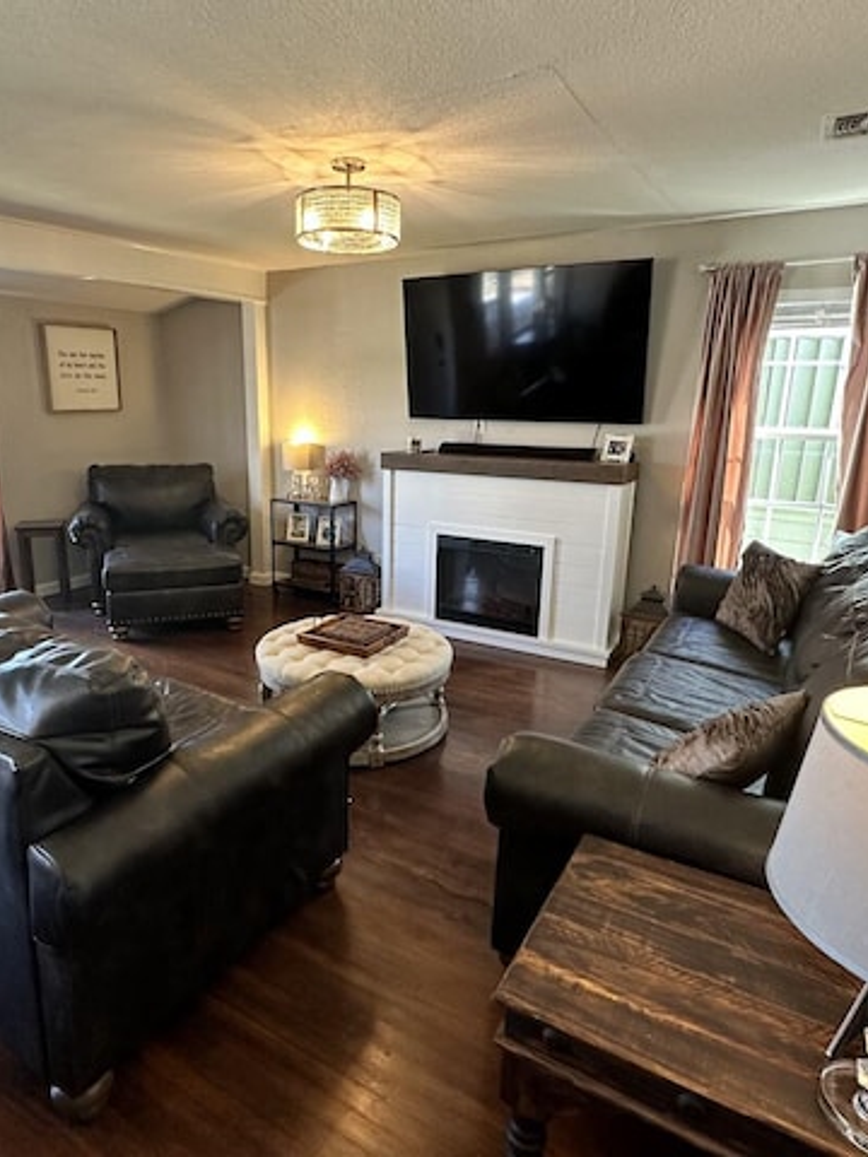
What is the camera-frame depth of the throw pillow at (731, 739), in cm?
158.9
